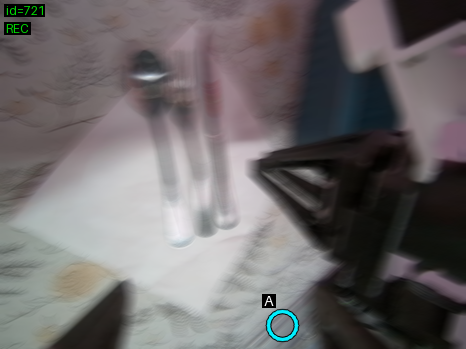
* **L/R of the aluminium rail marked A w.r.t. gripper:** Right
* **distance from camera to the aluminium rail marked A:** 0.319 m
